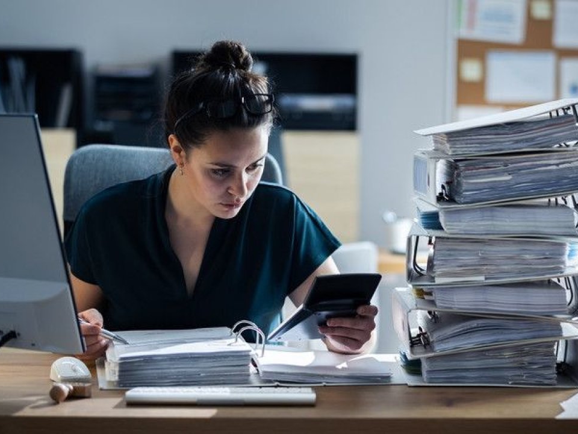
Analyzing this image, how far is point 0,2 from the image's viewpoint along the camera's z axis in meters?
4.46

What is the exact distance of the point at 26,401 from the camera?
56.7 inches

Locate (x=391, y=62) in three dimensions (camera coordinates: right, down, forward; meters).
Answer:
(0.47, -0.70, 4.56)

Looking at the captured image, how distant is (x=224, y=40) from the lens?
189 cm

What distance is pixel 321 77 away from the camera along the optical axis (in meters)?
4.60

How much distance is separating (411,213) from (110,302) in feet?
9.31

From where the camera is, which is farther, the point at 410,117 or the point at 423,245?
the point at 410,117

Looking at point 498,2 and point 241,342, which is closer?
point 241,342

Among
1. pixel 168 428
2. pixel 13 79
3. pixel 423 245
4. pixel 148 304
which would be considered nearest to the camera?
pixel 168 428

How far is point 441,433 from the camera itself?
1383mm

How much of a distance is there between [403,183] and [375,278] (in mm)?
3082

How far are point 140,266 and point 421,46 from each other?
291cm

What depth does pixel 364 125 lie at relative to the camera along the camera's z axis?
4565 millimetres

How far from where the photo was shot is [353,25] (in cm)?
453

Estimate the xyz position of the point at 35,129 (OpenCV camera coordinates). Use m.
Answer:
(-0.34, -0.12, 1.31)

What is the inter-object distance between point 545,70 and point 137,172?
290 cm

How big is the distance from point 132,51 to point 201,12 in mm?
362

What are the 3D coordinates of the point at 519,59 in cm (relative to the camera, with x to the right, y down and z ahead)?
(106, -72, 456)

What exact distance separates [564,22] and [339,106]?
1.11 m

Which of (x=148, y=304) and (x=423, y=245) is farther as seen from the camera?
(x=423, y=245)

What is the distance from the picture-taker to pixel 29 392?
4.90ft

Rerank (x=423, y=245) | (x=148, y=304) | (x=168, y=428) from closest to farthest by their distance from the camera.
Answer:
(x=168, y=428), (x=148, y=304), (x=423, y=245)

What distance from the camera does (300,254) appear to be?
78.1 inches
